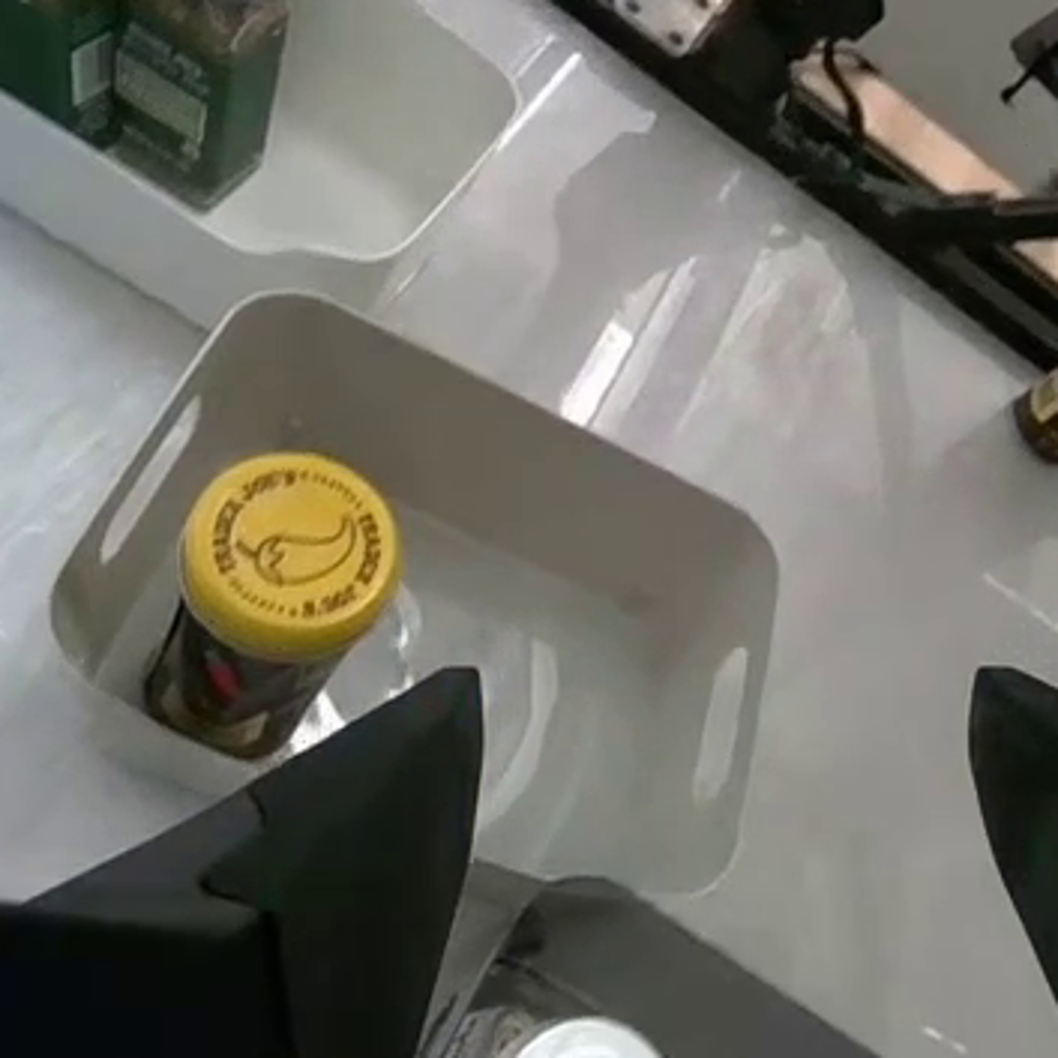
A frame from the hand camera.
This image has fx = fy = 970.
What's the actual width across the yellow-lidded spice jar at (292, 543)? I need it in m. Leave out the unit.
Answer:
0.042
Tell me: the yellow-lidded spice jar at (292, 543) or the white tray at (391, 100), which is nearer the camera?
Answer:
yellow-lidded spice jar
